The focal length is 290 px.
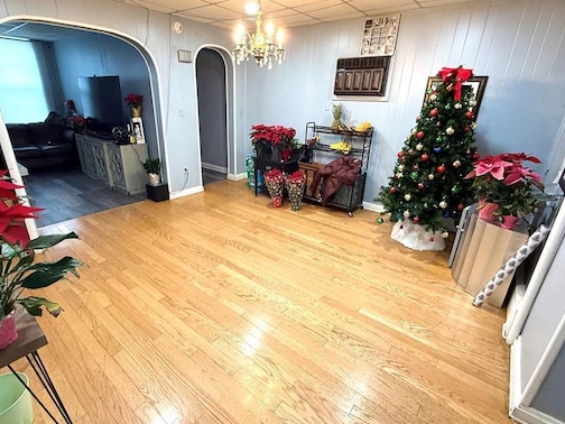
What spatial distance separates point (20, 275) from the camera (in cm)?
79

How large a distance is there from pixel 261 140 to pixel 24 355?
3.48m

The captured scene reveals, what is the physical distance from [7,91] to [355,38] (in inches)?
254

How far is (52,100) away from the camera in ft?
19.5

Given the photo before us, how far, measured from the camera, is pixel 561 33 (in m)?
2.54

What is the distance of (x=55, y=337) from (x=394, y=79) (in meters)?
3.96

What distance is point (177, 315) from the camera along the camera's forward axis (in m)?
1.98

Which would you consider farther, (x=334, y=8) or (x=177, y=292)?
(x=334, y=8)

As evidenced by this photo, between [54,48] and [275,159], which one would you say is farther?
[54,48]

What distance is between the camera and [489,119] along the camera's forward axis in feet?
9.78

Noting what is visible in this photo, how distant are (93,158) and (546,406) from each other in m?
5.78

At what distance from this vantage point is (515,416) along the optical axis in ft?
4.75

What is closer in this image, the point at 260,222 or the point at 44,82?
the point at 260,222

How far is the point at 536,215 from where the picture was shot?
89.9 inches

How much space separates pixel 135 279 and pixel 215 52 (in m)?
3.83

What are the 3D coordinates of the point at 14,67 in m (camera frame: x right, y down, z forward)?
(-5.20, -2.79, 5.35)

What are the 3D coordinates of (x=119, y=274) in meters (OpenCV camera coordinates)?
(-1.39, 0.53, 2.39)

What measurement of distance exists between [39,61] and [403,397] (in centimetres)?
799

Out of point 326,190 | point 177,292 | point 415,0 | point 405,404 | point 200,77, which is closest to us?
point 405,404

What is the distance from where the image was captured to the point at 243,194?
4.40 meters

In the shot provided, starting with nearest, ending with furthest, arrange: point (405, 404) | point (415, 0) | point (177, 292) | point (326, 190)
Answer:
point (405, 404) → point (177, 292) → point (415, 0) → point (326, 190)

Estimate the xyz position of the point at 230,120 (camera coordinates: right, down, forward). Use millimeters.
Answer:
(-886, -1532, 4778)

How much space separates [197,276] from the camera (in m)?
2.40
